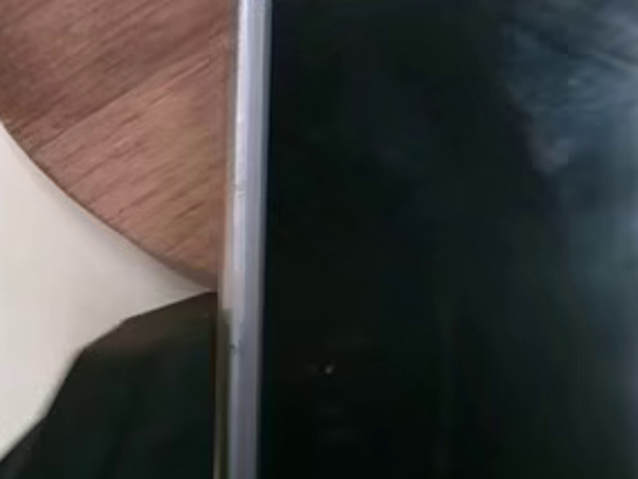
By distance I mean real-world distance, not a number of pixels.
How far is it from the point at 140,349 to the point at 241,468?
1.5cm

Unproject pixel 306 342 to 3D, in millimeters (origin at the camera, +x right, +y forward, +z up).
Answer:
(-1, 83, -10)

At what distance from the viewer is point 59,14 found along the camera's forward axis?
12.1 centimetres

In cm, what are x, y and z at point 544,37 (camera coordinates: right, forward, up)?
(2.2, 8.5, 2.0)

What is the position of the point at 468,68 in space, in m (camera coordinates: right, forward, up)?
(0.015, 0.086, 0.017)

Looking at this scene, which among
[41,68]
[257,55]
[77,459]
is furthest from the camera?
[41,68]

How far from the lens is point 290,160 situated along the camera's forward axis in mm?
88

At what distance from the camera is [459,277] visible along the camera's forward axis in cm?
8.1

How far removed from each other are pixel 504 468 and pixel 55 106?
0.074 metres

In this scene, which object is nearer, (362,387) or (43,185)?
(362,387)

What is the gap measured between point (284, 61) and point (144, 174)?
28 mm

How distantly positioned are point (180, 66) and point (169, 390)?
50 mm

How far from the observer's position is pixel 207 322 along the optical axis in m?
0.091

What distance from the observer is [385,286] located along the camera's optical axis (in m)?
0.083

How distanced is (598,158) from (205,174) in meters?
0.048

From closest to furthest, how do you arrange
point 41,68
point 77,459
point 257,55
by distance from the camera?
point 77,459, point 257,55, point 41,68

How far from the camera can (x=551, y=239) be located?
80mm

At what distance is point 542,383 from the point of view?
0.077 m

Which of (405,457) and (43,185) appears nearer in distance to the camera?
(405,457)

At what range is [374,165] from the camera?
8.6 cm

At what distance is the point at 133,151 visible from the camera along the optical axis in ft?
0.371
